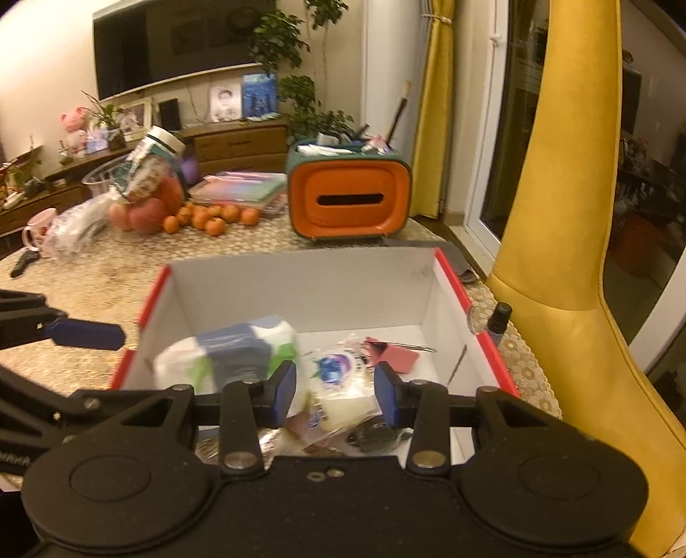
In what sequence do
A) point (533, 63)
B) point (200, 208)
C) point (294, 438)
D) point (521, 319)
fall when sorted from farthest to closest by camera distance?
1. point (533, 63)
2. point (200, 208)
3. point (521, 319)
4. point (294, 438)

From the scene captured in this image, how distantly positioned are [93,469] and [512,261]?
19.39 inches

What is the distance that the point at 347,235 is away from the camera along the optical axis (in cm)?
49.6

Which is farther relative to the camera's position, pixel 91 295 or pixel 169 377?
pixel 91 295

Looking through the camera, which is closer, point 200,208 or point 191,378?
point 191,378

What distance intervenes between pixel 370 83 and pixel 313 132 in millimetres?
403

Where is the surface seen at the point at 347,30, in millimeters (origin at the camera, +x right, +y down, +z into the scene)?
(55, -1442, 1312)

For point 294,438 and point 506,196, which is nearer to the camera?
point 294,438

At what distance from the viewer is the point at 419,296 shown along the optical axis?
13.55 inches

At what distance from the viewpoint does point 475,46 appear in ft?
3.293

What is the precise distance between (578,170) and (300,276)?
0.368 meters

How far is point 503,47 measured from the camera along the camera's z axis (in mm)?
919

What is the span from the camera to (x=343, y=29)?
1.308m

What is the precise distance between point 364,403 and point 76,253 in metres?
0.652

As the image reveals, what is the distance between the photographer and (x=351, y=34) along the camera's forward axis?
1332 mm

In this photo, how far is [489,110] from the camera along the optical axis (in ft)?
3.791

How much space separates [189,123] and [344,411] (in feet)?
6.853

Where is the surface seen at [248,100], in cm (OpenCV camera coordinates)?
(-53.8, -116.5, 162.8)

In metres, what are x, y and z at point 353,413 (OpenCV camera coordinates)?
(0.012, 0.087, 0.220)

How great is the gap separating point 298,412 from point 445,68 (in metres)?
1.535

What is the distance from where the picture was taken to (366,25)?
1.192m

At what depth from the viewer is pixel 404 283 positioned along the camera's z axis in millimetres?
331

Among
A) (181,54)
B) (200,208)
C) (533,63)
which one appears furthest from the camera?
(181,54)
